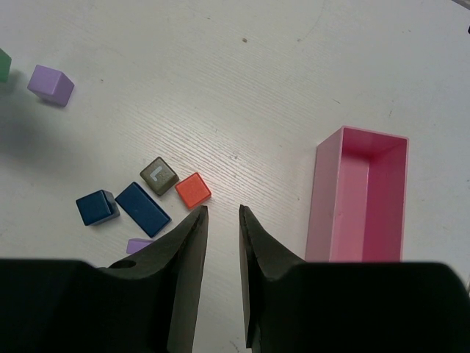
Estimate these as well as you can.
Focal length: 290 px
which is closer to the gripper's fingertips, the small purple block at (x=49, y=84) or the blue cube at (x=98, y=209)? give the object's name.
blue cube
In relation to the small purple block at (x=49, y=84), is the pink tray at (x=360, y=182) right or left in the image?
right
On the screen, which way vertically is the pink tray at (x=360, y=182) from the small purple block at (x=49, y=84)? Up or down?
down
